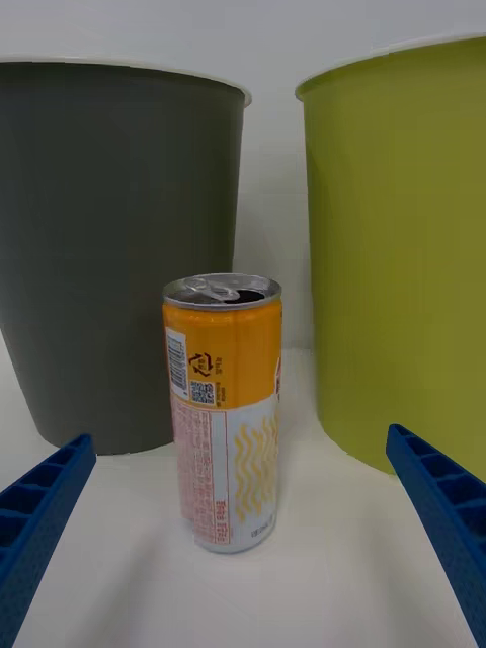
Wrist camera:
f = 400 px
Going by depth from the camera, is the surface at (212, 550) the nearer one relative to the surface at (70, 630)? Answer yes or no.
No
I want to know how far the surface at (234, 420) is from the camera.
170 mm
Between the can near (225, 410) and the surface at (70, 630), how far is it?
116 mm
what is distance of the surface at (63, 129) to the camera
183 mm
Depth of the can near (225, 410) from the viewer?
168 mm
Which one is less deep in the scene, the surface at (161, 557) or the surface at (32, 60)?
The surface at (32, 60)
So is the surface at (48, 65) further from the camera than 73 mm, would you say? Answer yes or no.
Yes
